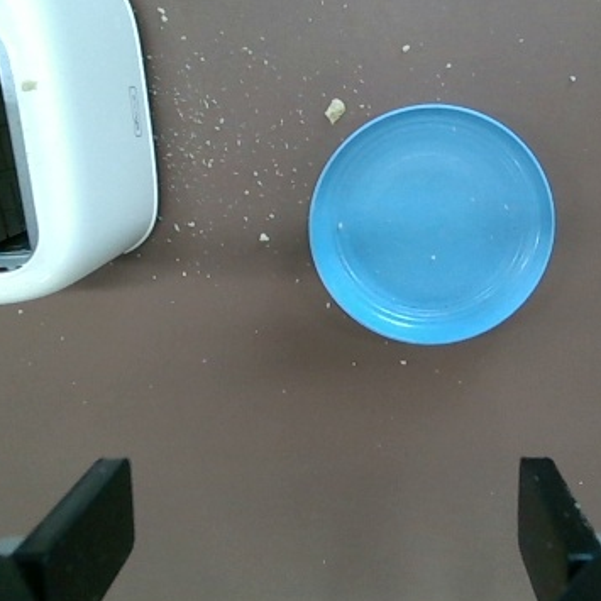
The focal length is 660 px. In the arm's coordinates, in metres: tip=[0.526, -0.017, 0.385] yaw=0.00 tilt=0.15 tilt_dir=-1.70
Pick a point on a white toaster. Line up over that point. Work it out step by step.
White toaster: pixel (77, 99)
Going straight down, the gripper lands at: (365, 191)
Error right in the picture ≈ -0.170 m
Error up in the picture ≈ 0.084 m
Picture right, in the arm's axes = (cos(yaw), sin(yaw)) = (cos(0.00), sin(0.00)) = (1.000, 0.000)
Picture up, in the arm's axes = (-sin(yaw), cos(yaw)) = (0.000, 1.000)
Move = error right × picture right + error up × picture up = -0.170 × (1.000, 0.000) + 0.084 × (0.000, 1.000) = (-0.170, 0.084) m
New position = tip + move = (0.526, -0.017) + (-0.170, 0.084) = (0.356, 0.067) m
Distance to move = √((-0.170)² + 0.084²) = 0.190 m
Already lined up (within 0.02 m)? 0.190 ≥ 0.02, so no
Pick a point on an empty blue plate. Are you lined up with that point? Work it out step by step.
Empty blue plate: pixel (432, 222)
Going straight down, the gripper lands at: (365, 191)
Error right in the picture ≈ 0.055 m
Error up in the picture ≈ -0.028 m
Picture right, in the arm's axes = (cos(yaw), sin(yaw)) = (cos(0.00), sin(0.00)) = (1.000, 0.000)
Picture up, in the arm's axes = (-sin(yaw), cos(yaw)) = (0.000, 1.000)
Move = error right × picture right + error up × picture up = 0.055 × (1.000, 0.000) + (-0.028) × (0.000, 1.000) = (0.055, -0.028) m
New position = tip + move = (0.526, -0.017) + (0.055, -0.028) = (0.581, -0.045) m
Distance to move = √(0.055² + (-0.028)²) = 0.062 m
Lined up (within 0.02 m)? 0.062 ≥ 0.02, so no
